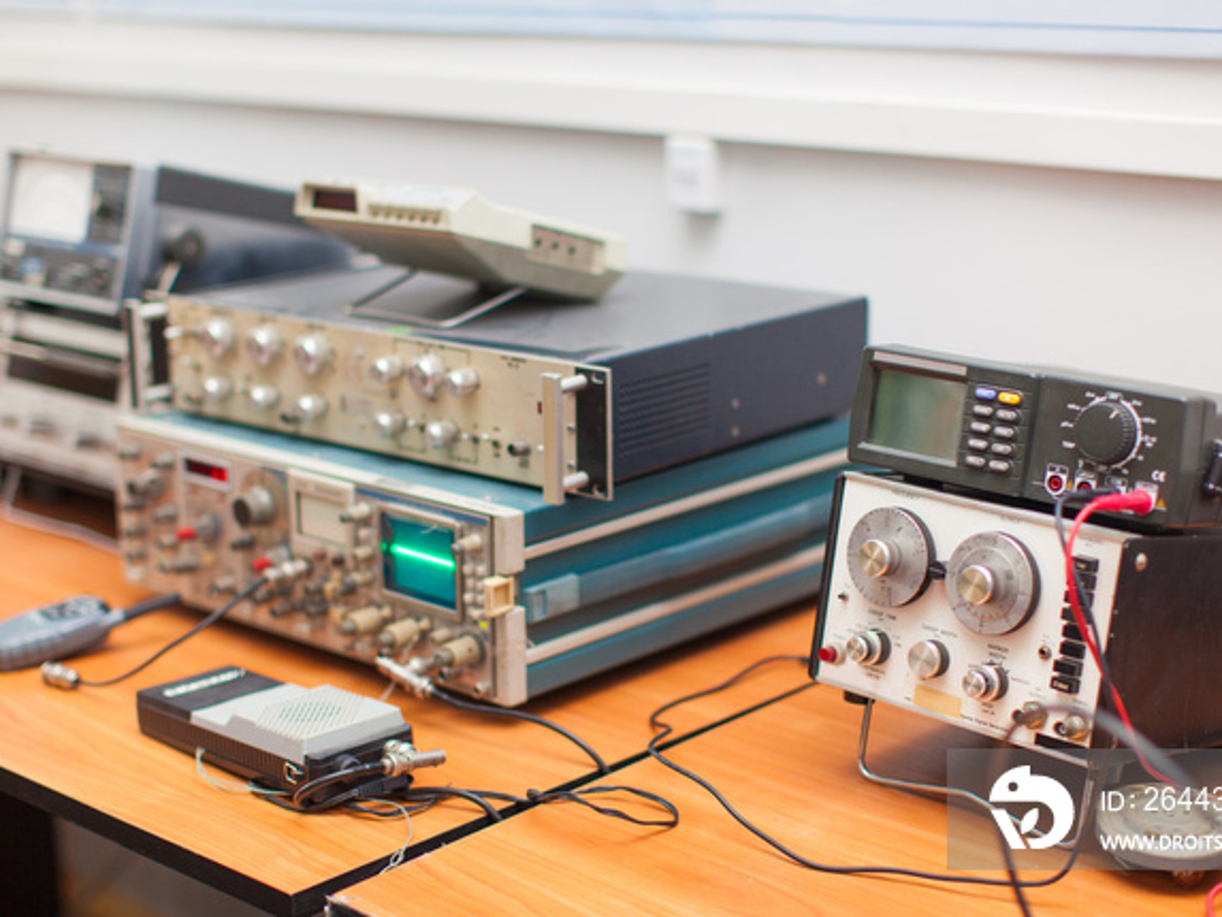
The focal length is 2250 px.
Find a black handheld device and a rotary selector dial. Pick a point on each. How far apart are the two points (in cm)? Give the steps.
Black handheld device: pixel (58, 630), depth ≈ 167.8 cm
Rotary selector dial: pixel (992, 583), depth ≈ 133.5 cm
Difference across the image ≈ 64.1 cm
Depth difference = 167.8 − 133.5 = 34.3 cm
Distance = √(difference across the image² + depth difference²) = √(64.1² + 34.3²) = 72.7 cm
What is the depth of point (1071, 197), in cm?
177.4
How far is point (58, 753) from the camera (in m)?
1.513
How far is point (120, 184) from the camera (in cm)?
193.2
